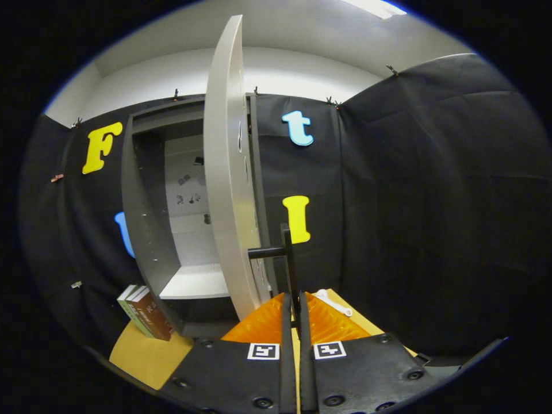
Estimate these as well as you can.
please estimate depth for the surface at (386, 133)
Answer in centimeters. 81.6 centimeters
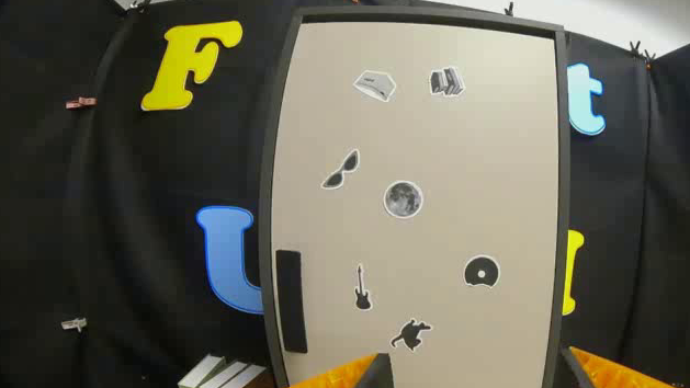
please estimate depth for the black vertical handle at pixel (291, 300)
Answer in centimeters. 41.8 centimeters
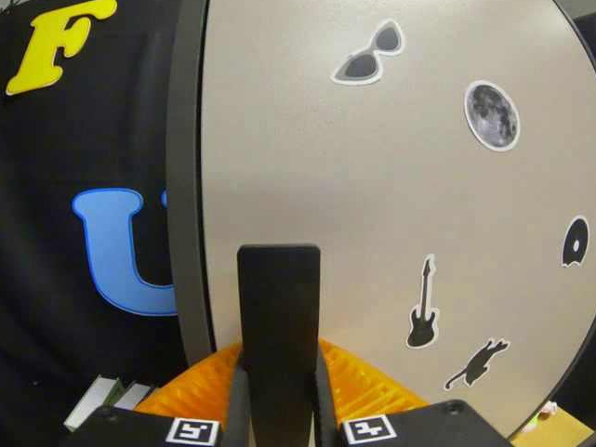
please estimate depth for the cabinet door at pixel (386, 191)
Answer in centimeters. 14.4 centimeters
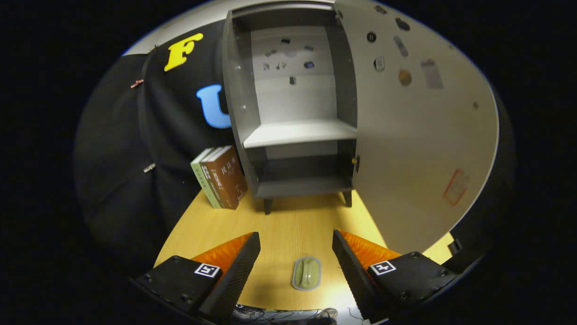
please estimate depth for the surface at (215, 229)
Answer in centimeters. 50.2 centimeters
